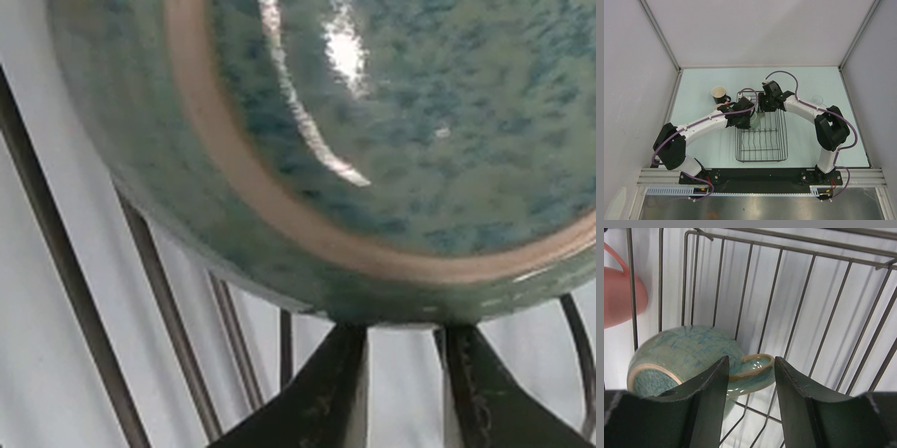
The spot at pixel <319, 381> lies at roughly 111 mm from the camera.
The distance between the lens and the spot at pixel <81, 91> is 116 mm.
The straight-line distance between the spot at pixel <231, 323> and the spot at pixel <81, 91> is 128 mm.
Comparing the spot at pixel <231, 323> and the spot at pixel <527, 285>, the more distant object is the spot at pixel <231, 323>.
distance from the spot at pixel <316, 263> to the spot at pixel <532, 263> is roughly 30 mm
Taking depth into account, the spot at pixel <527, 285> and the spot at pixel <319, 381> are 34 mm apart.
